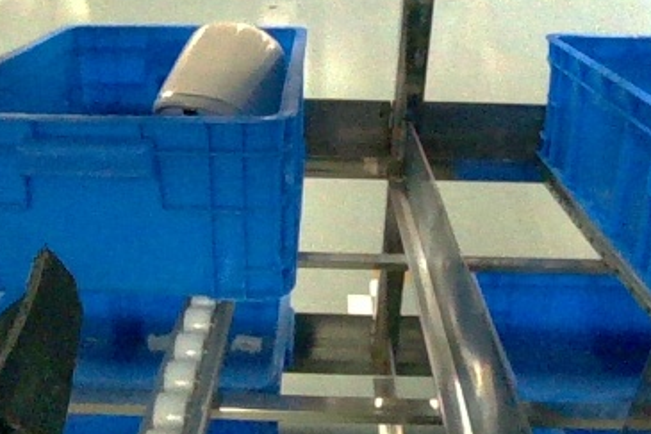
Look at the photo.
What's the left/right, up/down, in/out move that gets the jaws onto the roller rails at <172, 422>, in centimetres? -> left: 11.0cm, down: 34.5cm, forward: 24.1cm
